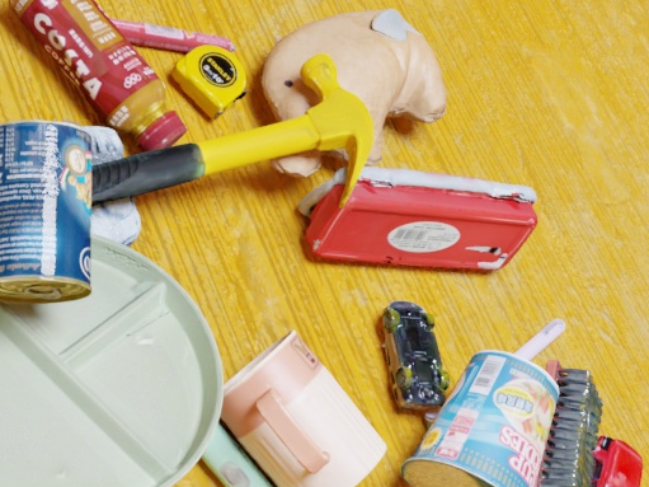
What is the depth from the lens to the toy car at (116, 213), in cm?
89.7
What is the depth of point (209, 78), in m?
0.981
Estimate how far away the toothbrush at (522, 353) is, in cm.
96.9
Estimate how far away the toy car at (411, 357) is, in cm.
93.1
